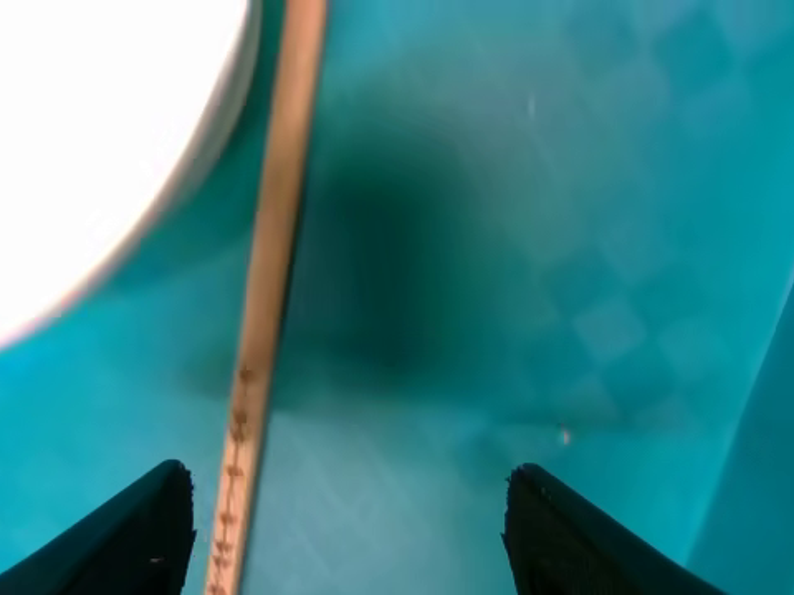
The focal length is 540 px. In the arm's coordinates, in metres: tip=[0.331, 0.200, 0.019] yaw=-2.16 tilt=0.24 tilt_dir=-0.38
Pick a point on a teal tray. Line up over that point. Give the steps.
Teal tray: at (569, 248)
Going straight down, the gripper lands at: (352, 436)
Offset right in the image ≈ 0.042 m
Offset up in the image ≈ 0.041 m
Image right, in the arm's axes = (cos(yaw), sin(yaw)) = (cos(-2.16), sin(-2.16)) = (-0.556, -0.831)
Image up, in the arm's axes = (-sin(yaw), cos(yaw)) = (0.831, -0.556)
Move = offset right · image right + offset up · image up = 0.042 · (-0.556, -0.831) + 0.041 · (0.831, -0.556) = (0.011, -0.058) m
Target = tip + move = (0.331, 0.200) + (0.011, -0.058) = (0.342, 0.142) m
Length of the move = √(0.011² + (-0.058)²) = 0.059 m
Lined up to begin with (within 0.02 m)? 0.059 ≥ 0.02, so no
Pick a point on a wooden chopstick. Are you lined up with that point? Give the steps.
Wooden chopstick: at (270, 283)
Going straight down, the gripper lands at: (352, 436)
Offset right in the image ≈ -0.017 m
Offset up in the image ≈ 0.033 m
Image right, in the arm's axes = (cos(yaw), sin(yaw)) = (cos(-2.16), sin(-2.16)) = (-0.556, -0.831)
Image up, in the arm's axes = (-sin(yaw), cos(yaw)) = (0.831, -0.556)
Move = offset right · image right + offset up · image up = -0.017 · (-0.556, -0.831) + 0.033 · (0.831, -0.556) = (0.037, -0.004) m
Target = tip + move = (0.331, 0.200) + (0.037, -0.004) = (0.368, 0.196) m
Length of the move = √(0.037² + (-0.004)²) = 0.037 m
Lined up (within 0.02 m)? 0.037 ≥ 0.02, so no
